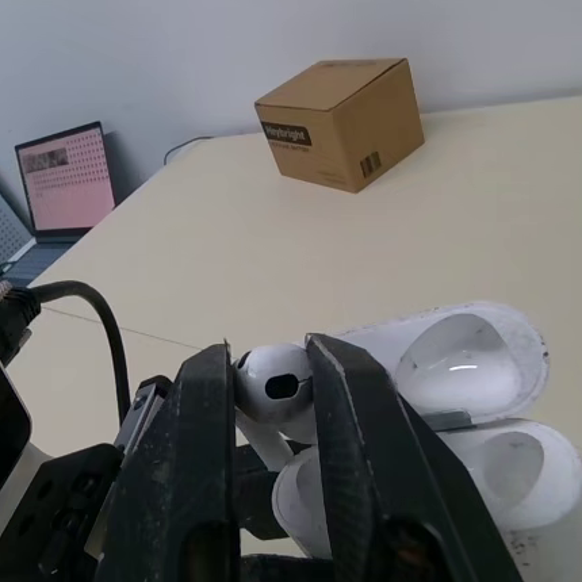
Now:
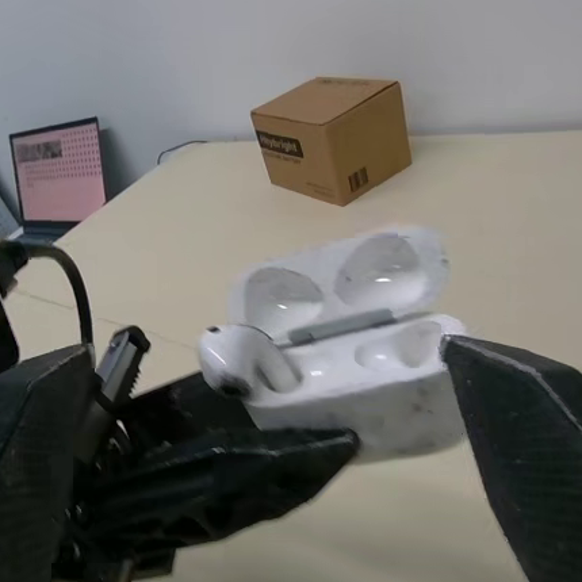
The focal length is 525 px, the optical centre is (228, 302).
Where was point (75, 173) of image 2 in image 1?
[82, 180]
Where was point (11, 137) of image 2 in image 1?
[17, 148]
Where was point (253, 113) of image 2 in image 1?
[257, 103]
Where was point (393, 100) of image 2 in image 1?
[401, 79]
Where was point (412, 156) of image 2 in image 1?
[425, 134]
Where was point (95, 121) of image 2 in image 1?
[98, 125]
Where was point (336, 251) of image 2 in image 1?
moved
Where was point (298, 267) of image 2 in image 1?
moved
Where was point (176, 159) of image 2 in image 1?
[182, 157]
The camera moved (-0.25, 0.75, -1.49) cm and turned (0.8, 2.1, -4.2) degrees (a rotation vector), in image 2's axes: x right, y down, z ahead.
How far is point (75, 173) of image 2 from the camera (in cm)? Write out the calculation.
Match in image 1: (82, 180)
Lens distortion: small
With the camera's turn undone = (82, 180) rotated by (-0.8, -2.1, 4.2) degrees = (71, 175)
Disparity in x = 71 − 75 = -4 px, too small to triangulate
Depth ≈ 102.4 cm
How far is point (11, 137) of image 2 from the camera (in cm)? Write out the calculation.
Match in image 1: (17, 148)
Lens distortion: small
With the camera's turn undone = (17, 148) rotated by (-0.8, -2.1, 4.2) degrees = (7, 138)
Disparity in x = 7 − 11 = -4 px, too small to triangulate
Depth ≈ 113.5 cm
